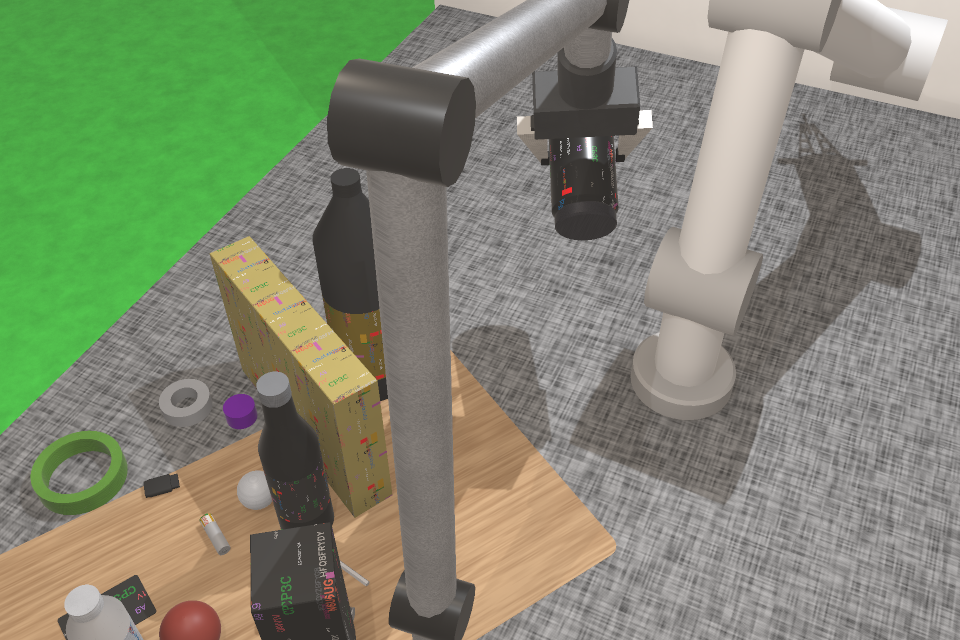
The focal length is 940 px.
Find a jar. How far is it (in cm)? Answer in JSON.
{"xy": [583, 186], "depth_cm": 94.3}
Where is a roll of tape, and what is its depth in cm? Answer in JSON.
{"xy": [188, 412], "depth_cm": 112.4}
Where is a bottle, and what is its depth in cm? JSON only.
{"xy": [291, 458], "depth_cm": 91.8}
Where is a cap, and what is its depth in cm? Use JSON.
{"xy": [240, 411], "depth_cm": 112.1}
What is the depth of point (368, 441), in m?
0.971
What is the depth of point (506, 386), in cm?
117.4
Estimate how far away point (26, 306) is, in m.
2.397
